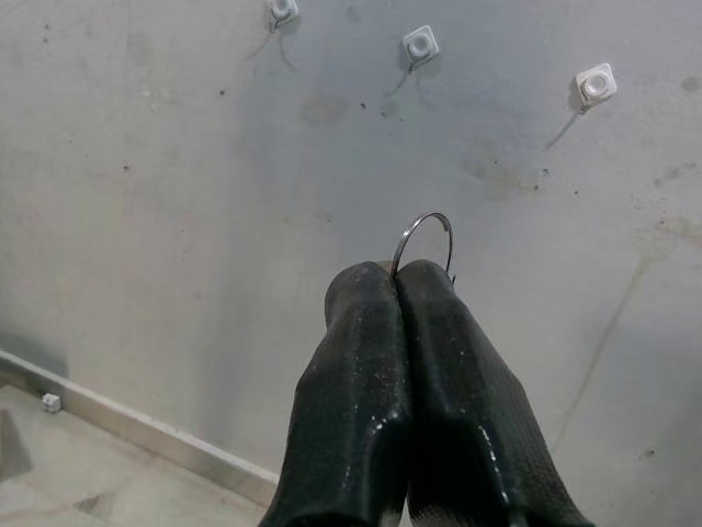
Input: How much is the width of the white square adhesive wall hook seen at 420,44? No need to be exact.
Output: It measures about 4 cm.
